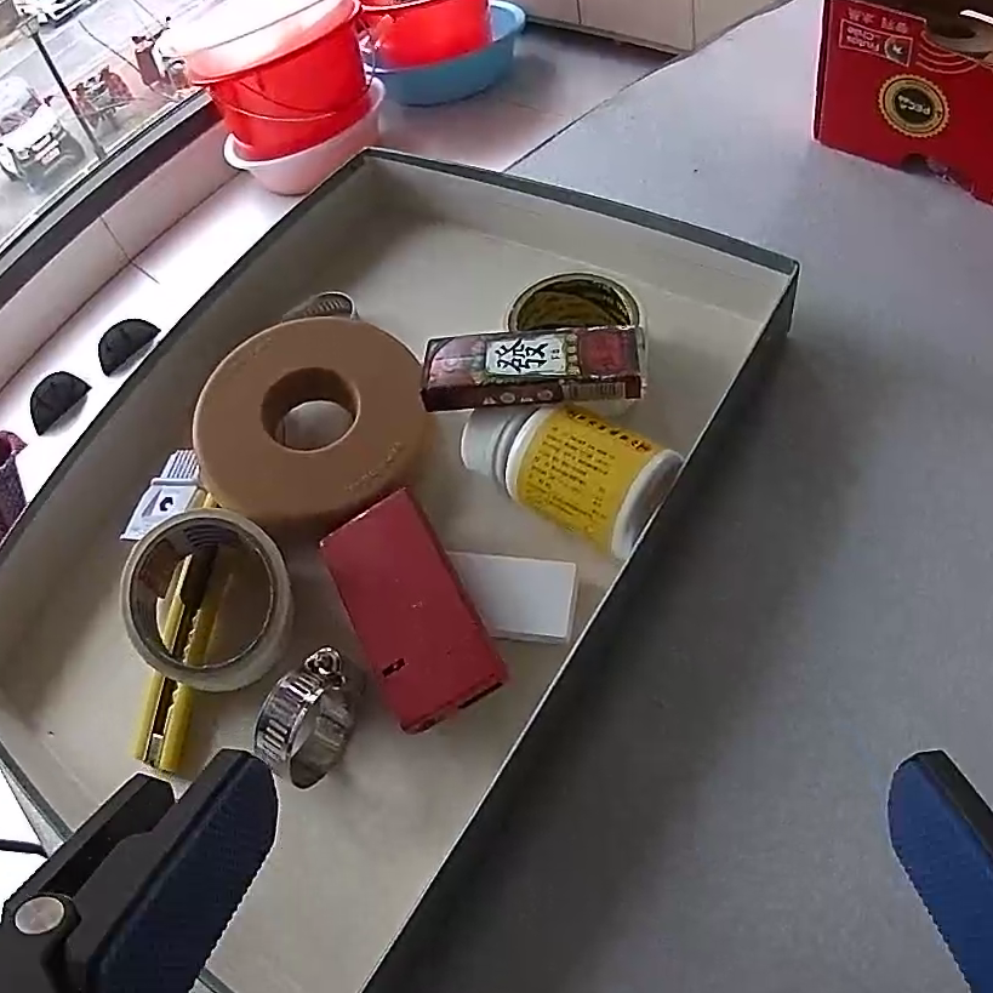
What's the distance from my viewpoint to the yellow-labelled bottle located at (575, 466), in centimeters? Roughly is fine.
20 cm

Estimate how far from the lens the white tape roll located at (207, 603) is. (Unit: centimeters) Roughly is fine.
22 cm

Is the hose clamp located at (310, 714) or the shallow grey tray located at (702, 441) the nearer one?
the hose clamp

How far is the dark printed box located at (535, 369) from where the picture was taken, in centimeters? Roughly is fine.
21 cm

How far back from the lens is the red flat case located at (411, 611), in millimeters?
203 mm

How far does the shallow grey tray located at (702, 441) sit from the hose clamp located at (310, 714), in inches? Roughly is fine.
5 in

